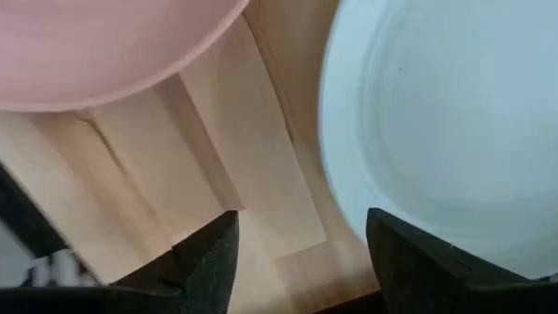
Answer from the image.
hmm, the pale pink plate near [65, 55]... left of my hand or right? left
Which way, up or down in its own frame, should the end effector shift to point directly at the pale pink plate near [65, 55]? up
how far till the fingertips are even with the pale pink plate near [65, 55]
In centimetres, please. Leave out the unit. 2.6
